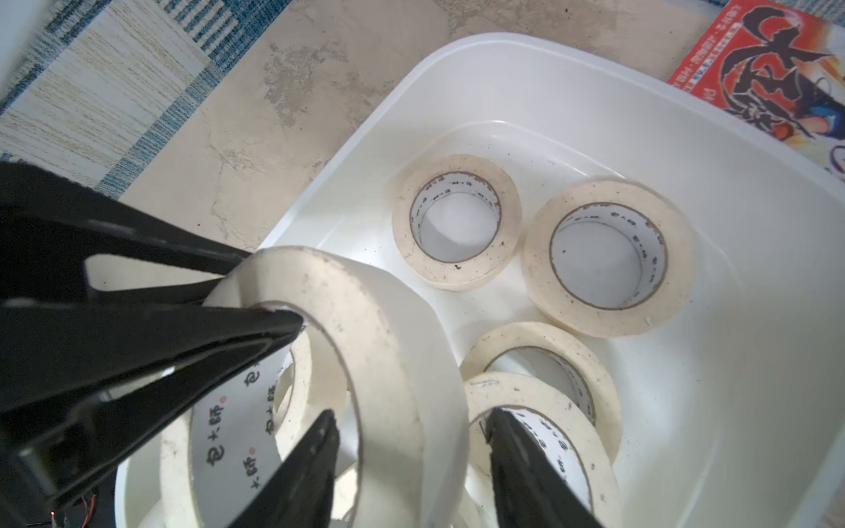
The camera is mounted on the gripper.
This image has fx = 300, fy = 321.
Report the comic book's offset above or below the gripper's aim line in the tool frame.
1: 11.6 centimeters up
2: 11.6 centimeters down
1
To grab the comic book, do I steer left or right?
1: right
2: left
1
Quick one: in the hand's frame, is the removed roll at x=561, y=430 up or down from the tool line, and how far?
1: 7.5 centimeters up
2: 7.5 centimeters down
2
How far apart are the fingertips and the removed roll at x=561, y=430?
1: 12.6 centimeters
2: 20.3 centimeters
1
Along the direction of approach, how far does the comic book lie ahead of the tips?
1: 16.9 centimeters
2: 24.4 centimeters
2
